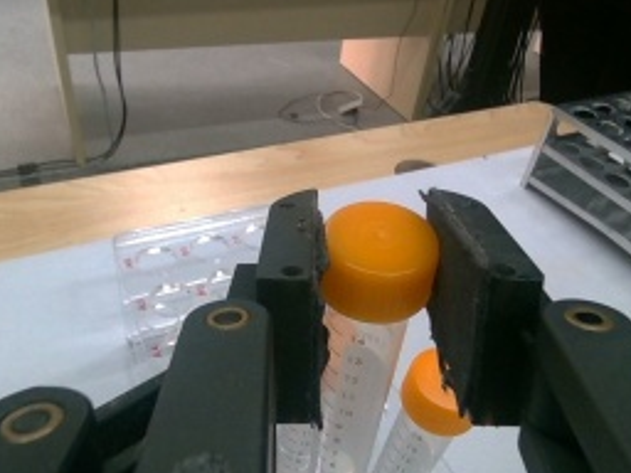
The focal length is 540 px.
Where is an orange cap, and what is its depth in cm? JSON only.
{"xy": [378, 279], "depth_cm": 9.3}
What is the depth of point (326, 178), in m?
0.45
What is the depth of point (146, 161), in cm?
159.0
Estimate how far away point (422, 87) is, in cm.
188.3
